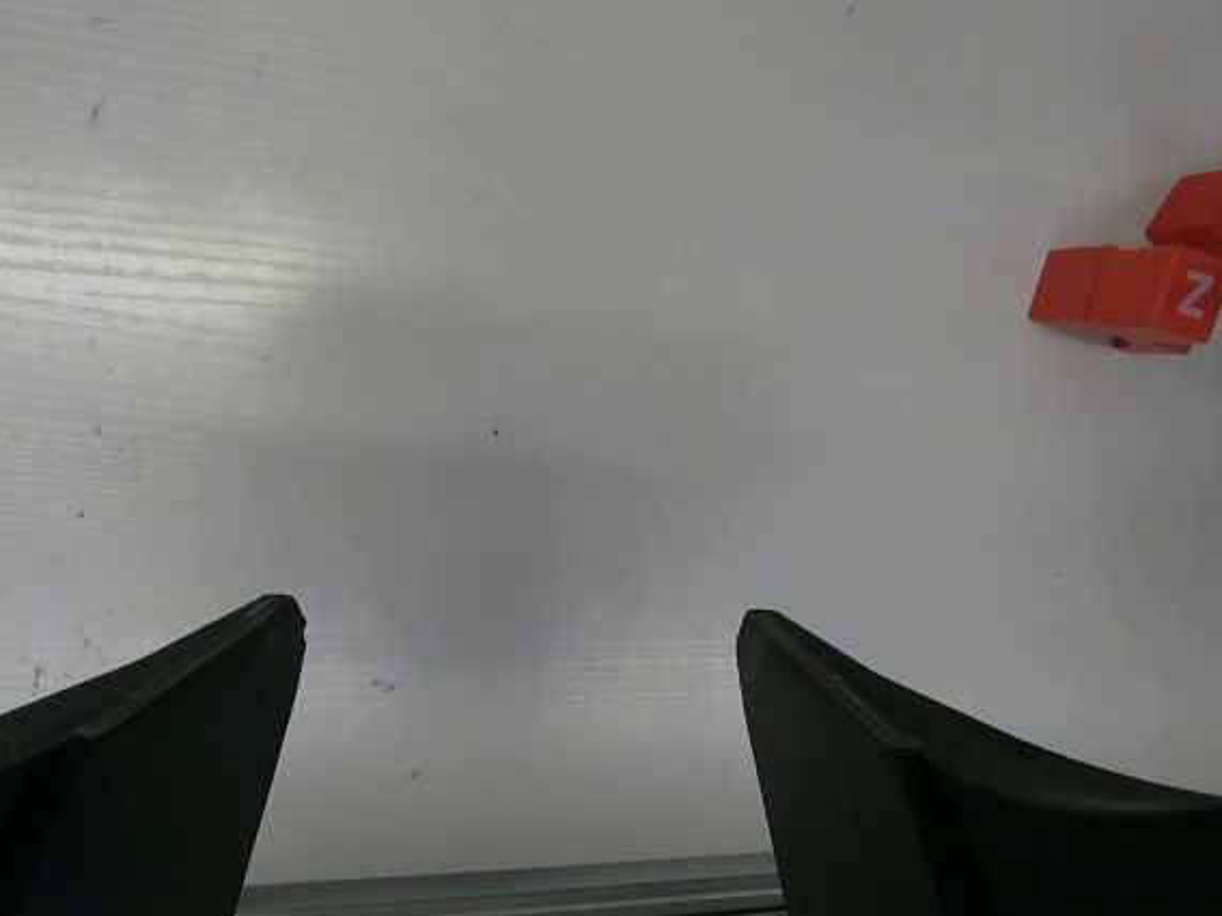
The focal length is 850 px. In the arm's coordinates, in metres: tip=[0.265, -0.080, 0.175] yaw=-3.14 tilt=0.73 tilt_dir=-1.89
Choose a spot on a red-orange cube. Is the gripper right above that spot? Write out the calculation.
Red-orange cube: pixel (1160, 296)
Spot straight below the gripper: (409, 486)
Offset right in the image ~ 0.264 m
Offset up in the image ~ 0.070 m
Image right, in the arm's axes = (cos(yaw), sin(yaw)) = (cos(-3.14), sin(-3.14)) = (-1.000, -0.002)
Image up, in the arm's axes = (-sin(yaw), cos(yaw)) = (0.002, -1.000)
Move = offset right * image right + offset up * image up = 0.264 * (-1.000, -0.002) + 0.070 * (0.002, -1.000) = (-0.264, -0.071) m
Goal = tip + move = (0.265, -0.080) + (-0.264, -0.071) = (0.001, -0.151) m
Distance to move = sqrt((-0.264)**2 + (-0.071)**2) = 0.273 m
Lined up (within 0.02 m)? 0.273 >= 0.02, so no
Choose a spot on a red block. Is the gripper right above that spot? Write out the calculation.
Red block: pixel (1070, 279)
Spot straight below the gripper: (409, 486)
Offset right in the image ~ 0.265 m
Offset up in the image ~ 0.079 m
Image right, in the arm's axes = (cos(yaw), sin(yaw)) = (cos(-3.14), sin(-3.14)) = (-1.000, -0.002)
Image up, in the arm's axes = (-sin(yaw), cos(yaw)) = (0.002, -1.000)
Move = offset right * image right + offset up * image up = 0.265 * (-1.000, -0.002) + 0.079 * (0.002, -1.000) = (-0.265, -0.080) m
Goal = tip + move = (0.265, -0.080) + (-0.265, -0.080) = (0.000, -0.160) m
Distance to move = sqrt((-0.265)**2 + (-0.080)**2) = 0.277 m
Lined up (within 0.02 m)? 0.277 >= 0.02, so no
